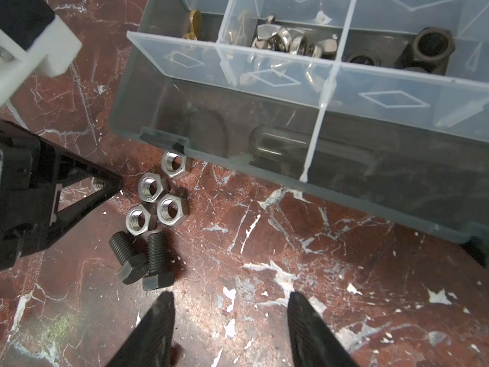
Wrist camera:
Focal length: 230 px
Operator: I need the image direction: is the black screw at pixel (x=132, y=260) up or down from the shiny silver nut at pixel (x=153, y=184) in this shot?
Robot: down
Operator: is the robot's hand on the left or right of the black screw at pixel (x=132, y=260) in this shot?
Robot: right
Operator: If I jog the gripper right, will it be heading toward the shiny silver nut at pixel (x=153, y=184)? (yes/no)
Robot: no
